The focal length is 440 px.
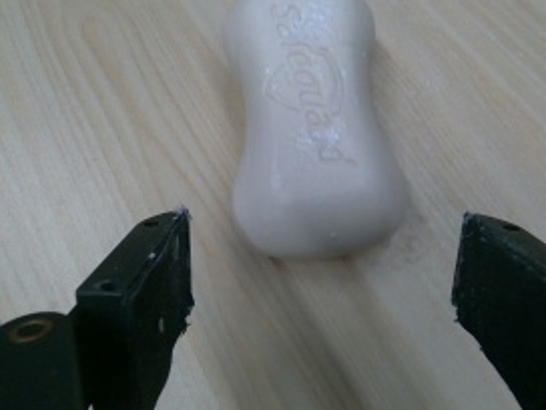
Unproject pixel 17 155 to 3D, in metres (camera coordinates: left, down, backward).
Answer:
(0.092, -0.018, -0.158)

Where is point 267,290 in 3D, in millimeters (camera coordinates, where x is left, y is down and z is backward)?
(2, 28, -142)

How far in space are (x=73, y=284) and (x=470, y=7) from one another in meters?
0.180

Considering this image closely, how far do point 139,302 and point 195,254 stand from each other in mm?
76

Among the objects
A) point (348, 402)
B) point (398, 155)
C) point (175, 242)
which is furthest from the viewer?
point (398, 155)

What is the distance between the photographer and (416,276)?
5.61 inches

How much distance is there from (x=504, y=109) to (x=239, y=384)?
0.134 metres

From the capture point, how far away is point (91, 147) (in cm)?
15.8

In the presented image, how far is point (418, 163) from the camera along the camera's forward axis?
0.153m

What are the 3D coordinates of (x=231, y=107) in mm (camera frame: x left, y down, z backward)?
(15, -36, -160)

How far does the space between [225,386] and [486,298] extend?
0.083 m

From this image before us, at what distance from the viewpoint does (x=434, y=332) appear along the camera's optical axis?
0.137m

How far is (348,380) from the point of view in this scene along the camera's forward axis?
0.134 m

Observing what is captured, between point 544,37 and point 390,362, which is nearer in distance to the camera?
point 390,362

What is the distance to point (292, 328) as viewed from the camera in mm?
138

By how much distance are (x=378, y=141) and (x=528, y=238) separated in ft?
0.177

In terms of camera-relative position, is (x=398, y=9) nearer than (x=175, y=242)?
No

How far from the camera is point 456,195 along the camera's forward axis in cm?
15.0

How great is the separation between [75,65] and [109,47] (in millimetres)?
15

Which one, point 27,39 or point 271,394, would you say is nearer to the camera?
point 271,394

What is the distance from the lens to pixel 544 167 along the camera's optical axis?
0.500ft

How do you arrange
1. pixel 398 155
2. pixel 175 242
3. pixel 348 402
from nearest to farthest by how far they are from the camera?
1. pixel 175 242
2. pixel 348 402
3. pixel 398 155

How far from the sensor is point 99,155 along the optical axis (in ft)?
0.514
